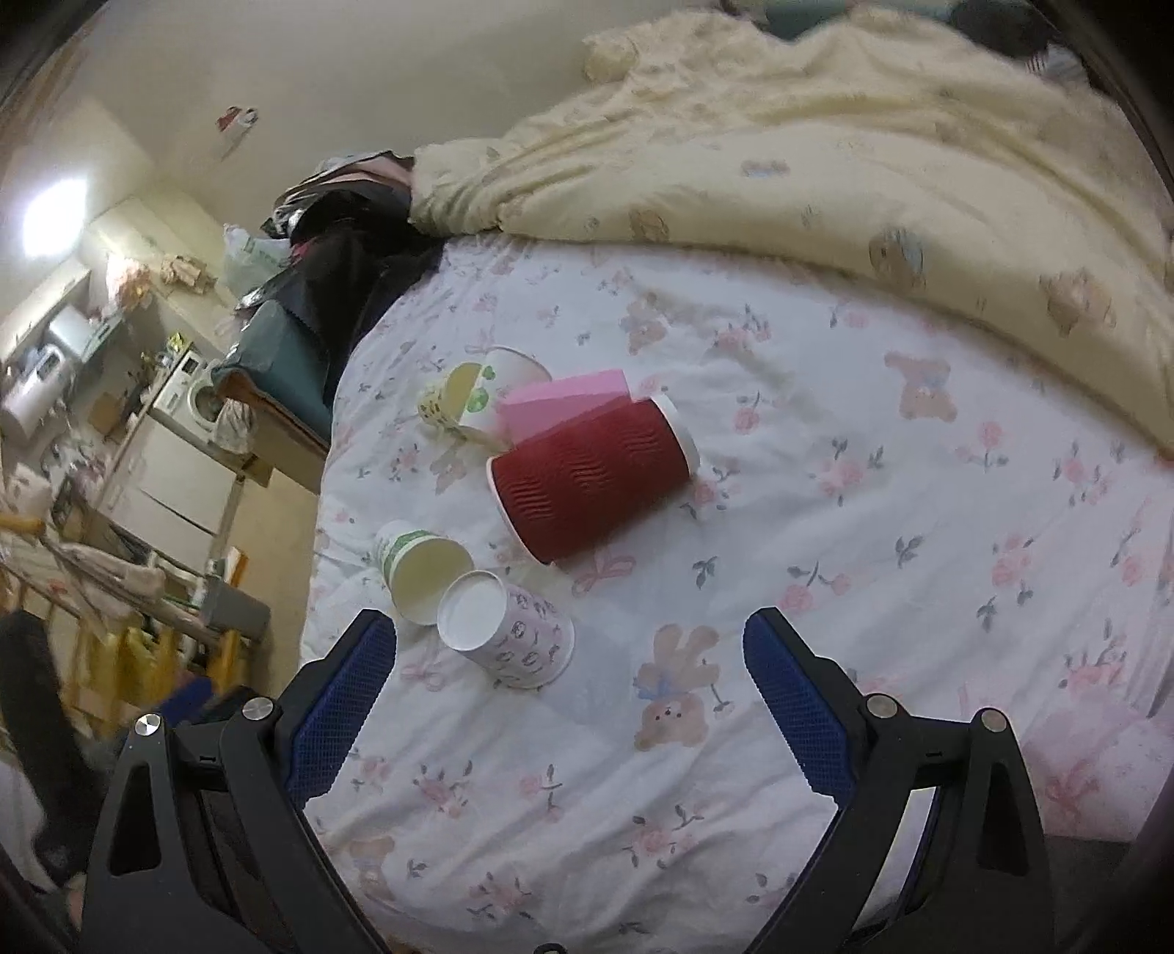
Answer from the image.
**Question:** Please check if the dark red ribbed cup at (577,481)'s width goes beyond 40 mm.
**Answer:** yes

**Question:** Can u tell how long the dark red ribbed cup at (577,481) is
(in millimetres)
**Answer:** About 128 mm.

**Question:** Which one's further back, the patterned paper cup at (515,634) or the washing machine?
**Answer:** The washing machine sits farther back.

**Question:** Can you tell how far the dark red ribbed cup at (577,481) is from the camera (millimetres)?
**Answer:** I'd estimate 282 mm.

